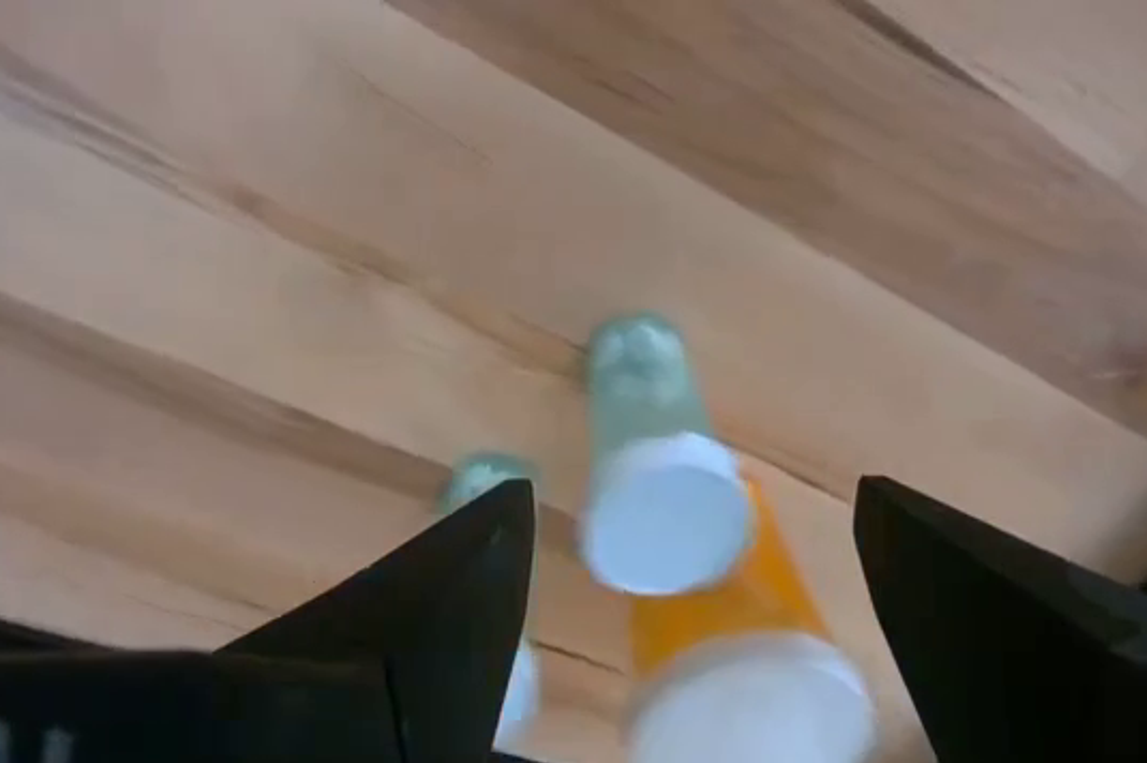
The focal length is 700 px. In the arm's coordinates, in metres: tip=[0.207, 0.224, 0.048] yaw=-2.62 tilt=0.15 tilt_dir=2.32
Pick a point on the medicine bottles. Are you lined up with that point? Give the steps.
Medicine bottles: pixel (667, 504)
Where the gripper would land: (706, 502)
Gap right in the image ≈ -0.008 m
Gap up in the image ≈ 0.007 m
Image right, in the arm's axes = (cos(yaw), sin(yaw)) = (cos(-2.62), sin(-2.62)) = (-0.867, -0.498)
Image up, in the arm's axes = (-sin(yaw), cos(yaw)) = (0.498, -0.867)
Move = gap right * image right + gap up * image up = -0.008 * (-0.867, -0.498) + 0.007 * (0.498, -0.867) = (0.010, -0.002) m
New position = tip + move = (0.207, 0.224) + (0.010, -0.002) = (0.217, 0.222) m
Length of the move = sqrt(0.010^2 + (-0.002)^2) = 0.010 m
Lined up (within 0.02 m)? 0.010 < 0.02, so yes
